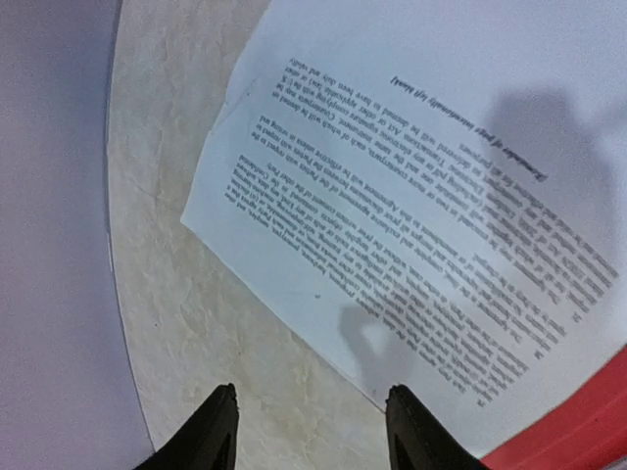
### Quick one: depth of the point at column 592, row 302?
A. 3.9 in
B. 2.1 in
A

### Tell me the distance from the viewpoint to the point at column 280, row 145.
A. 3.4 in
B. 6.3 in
B

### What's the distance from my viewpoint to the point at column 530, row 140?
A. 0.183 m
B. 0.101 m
B

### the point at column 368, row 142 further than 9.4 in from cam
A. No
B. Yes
A

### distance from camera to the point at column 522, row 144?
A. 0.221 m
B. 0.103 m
B

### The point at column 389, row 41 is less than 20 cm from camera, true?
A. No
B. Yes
B

